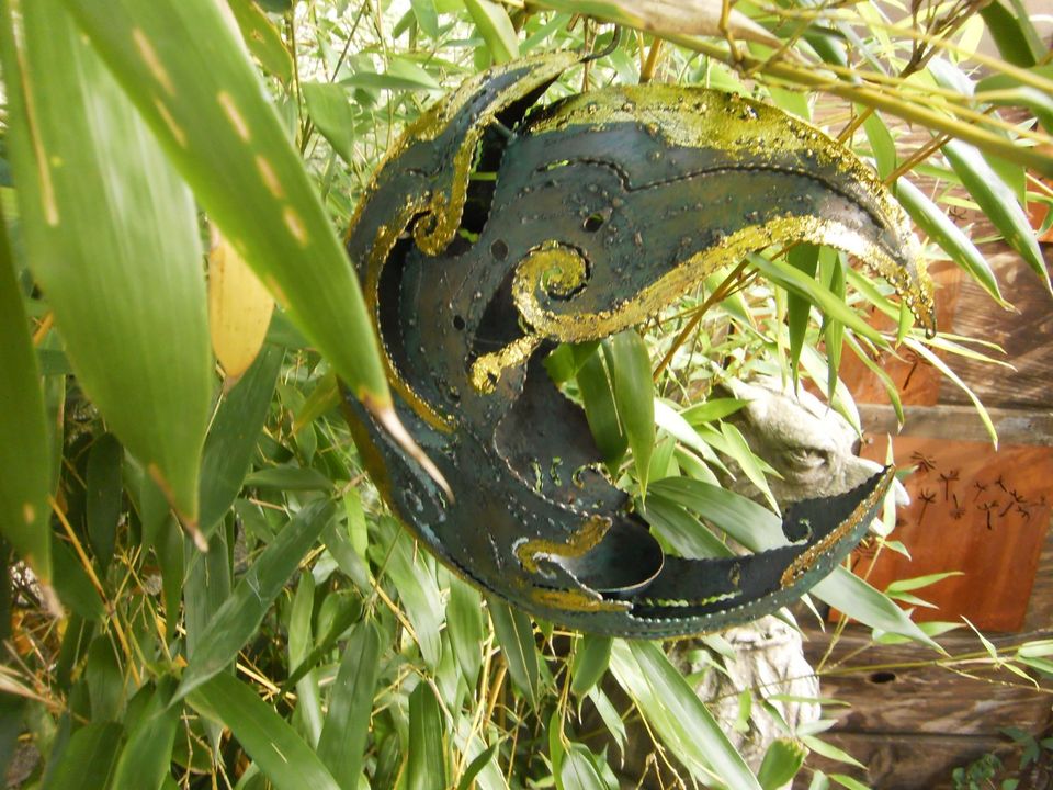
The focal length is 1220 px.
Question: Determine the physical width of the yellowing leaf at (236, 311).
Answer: 0.032 m

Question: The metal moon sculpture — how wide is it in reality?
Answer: 0.356 m

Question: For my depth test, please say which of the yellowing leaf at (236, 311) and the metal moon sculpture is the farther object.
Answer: The metal moon sculpture

